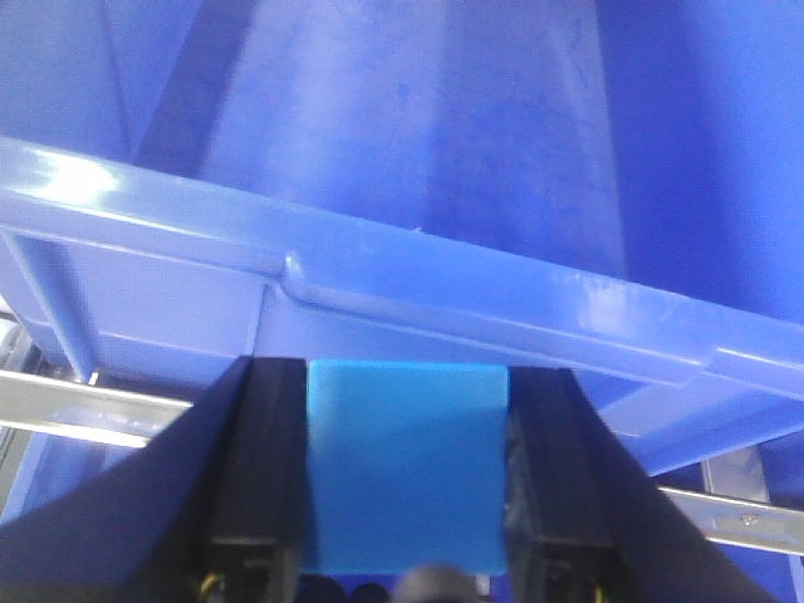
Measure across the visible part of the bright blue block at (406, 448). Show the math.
Real size ≈ 3.4 cm
Opposite edges: (404, 571), (408, 362)
Size in the image = √((408 - 404)² + (571 - 362)²) = 209 px
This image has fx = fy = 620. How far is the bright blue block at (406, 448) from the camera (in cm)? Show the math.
Depth = focal length · real size / size in the image = 620 · 3.4 / 209 = 10.1 cm
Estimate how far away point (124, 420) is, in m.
0.29
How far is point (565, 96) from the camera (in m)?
0.49
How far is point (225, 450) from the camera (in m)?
0.09
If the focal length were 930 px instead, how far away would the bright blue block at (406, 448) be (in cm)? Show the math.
Depth = focal length · real size / size in the image = 930 · 3.4 / 209 = 15.1 cm
